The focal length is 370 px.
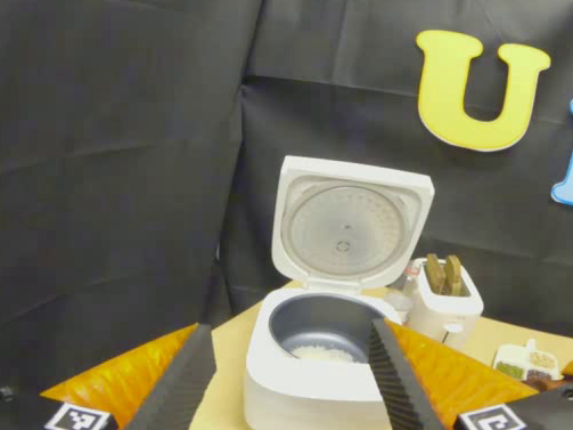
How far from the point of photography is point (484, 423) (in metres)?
0.066

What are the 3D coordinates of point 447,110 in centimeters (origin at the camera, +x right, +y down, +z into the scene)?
(44.1, -31.5, 88.5)

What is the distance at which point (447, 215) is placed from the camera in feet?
3.144

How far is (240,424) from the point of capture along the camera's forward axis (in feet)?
1.700

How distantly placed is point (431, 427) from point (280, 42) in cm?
123.3

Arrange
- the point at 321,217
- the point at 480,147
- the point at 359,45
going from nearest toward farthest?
the point at 321,217 → the point at 480,147 → the point at 359,45

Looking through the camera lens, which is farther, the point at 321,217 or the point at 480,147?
the point at 480,147

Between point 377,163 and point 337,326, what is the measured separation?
22.05 inches

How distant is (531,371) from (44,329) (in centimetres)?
115.9

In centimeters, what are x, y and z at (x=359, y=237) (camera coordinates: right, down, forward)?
(13.0, 4.8, 64.3)

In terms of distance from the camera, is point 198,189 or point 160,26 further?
point 198,189

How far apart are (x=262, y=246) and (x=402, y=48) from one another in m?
0.864

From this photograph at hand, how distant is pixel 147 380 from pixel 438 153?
0.987m

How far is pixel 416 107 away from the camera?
0.934 metres

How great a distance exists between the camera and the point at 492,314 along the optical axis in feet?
3.075

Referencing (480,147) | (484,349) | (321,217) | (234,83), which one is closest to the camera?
(321,217)

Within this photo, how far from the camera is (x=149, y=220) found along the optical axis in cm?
97.2

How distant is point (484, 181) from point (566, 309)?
1.744ft

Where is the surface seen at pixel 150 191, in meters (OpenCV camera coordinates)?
(-0.374, -0.068, 0.952)

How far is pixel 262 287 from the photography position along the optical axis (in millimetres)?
1301

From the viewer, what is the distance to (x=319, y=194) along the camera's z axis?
0.601 metres

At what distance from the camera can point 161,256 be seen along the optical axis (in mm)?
1039
